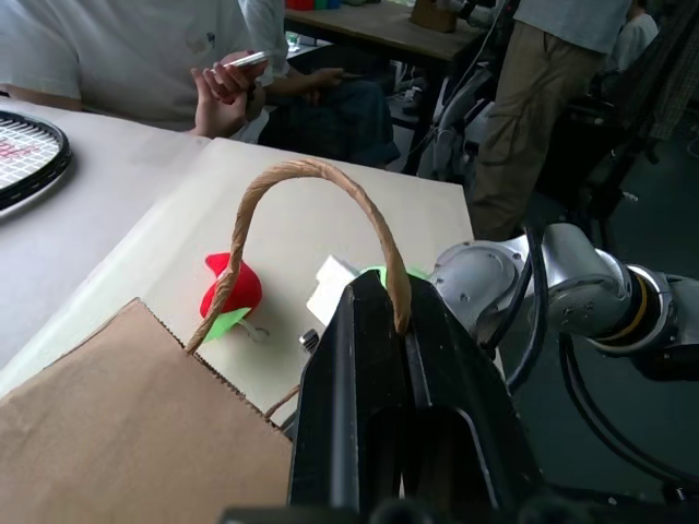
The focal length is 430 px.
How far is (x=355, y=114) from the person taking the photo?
126.4cm

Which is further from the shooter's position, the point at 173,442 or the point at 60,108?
the point at 60,108

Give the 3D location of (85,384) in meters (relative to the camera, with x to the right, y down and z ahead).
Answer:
(-0.071, 0.033, 0.115)

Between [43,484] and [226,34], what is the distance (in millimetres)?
898

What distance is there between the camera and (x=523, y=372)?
0.679 feet

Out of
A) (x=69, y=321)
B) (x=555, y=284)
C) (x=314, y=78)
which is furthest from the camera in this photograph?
(x=314, y=78)

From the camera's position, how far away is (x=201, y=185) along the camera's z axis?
1.698 ft

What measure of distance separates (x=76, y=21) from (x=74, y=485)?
0.76m

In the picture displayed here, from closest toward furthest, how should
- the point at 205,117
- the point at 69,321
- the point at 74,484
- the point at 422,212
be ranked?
the point at 74,484 < the point at 69,321 < the point at 422,212 < the point at 205,117

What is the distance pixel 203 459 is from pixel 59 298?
1.023 feet

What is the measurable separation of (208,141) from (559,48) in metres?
0.91

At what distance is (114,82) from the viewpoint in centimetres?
70.4

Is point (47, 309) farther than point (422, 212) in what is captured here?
No

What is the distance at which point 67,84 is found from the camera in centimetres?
66.3

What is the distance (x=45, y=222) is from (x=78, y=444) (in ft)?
1.28

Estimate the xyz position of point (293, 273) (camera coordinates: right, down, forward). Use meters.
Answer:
(-0.054, 0.010, 0.417)

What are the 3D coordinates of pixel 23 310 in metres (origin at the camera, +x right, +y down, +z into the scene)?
(-0.251, 0.037, 0.331)

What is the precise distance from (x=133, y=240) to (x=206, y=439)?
14.12 inches

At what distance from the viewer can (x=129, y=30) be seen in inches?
27.41

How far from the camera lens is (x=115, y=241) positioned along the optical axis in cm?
41.2

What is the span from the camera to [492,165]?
49.09 inches

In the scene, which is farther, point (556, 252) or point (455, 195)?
point (455, 195)

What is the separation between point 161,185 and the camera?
502 millimetres
